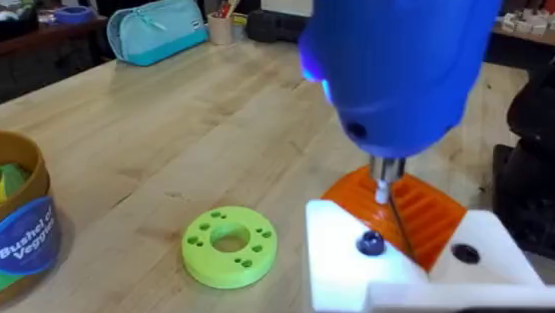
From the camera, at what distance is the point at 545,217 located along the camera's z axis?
0.412 m

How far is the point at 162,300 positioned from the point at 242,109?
1.216ft

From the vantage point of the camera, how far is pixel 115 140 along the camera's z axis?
0.548m

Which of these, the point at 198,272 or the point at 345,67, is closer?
the point at 345,67

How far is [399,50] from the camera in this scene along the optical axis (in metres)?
0.089

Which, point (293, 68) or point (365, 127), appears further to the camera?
point (293, 68)

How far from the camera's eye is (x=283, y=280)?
14.31 inches

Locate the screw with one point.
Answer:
[370,243]

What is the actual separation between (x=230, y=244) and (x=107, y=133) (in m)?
0.300

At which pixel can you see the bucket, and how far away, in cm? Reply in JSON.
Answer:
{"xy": [17, 220], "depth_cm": 30.5}

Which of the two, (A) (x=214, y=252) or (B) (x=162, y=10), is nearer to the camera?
(A) (x=214, y=252)

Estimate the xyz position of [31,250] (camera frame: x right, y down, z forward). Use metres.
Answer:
(-0.213, 0.081, 0.325)

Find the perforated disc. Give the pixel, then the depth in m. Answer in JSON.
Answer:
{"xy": [230, 245], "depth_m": 0.387}

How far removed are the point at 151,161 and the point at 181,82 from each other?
0.837 feet

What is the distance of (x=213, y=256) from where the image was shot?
0.355 metres

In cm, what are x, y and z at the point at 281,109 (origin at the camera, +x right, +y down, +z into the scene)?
(0.7, -8.3, 64.5)

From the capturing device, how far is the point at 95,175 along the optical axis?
1.582ft

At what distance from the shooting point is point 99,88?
684 mm

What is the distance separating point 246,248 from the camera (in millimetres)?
363

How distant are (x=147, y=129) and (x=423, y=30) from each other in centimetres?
54.4
